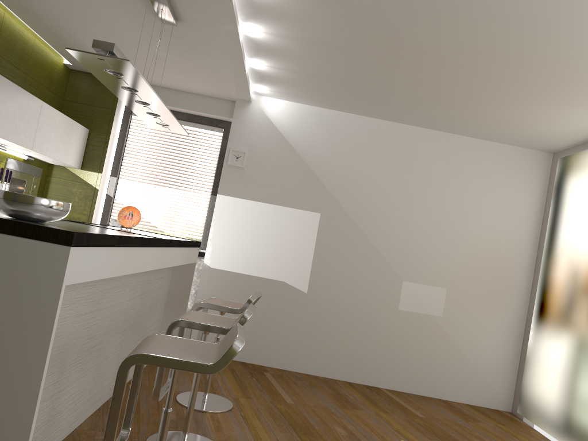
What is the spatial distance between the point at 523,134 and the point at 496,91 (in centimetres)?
116

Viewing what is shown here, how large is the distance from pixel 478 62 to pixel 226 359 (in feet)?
9.17

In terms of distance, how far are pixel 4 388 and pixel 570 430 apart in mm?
4264

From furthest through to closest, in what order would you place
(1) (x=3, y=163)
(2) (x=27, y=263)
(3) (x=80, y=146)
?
(3) (x=80, y=146)
(1) (x=3, y=163)
(2) (x=27, y=263)

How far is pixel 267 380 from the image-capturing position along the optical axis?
467cm

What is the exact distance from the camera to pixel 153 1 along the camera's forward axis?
329 centimetres

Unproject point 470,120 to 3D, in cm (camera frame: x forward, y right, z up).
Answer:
(486, 168, 96)

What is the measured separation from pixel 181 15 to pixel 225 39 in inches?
15.3

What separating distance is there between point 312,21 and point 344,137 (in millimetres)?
2040

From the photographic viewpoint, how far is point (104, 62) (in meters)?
2.62

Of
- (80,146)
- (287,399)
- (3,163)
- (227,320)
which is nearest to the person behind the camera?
(227,320)

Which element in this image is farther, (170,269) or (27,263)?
(170,269)

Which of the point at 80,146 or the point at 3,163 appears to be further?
the point at 80,146

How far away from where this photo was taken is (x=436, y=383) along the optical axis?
207 inches

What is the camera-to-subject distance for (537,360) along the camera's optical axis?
4.92 meters

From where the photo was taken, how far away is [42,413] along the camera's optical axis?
2.37 meters

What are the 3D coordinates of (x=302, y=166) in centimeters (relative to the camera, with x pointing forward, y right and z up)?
(534, 9, 57)

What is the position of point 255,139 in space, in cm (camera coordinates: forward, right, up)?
(534, -40, 85)

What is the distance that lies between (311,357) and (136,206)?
2.49 m

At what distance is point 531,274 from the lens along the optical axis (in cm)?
535

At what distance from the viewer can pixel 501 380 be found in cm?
528

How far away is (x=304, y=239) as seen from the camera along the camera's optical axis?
17.4 ft

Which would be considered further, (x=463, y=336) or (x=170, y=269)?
(x=463, y=336)
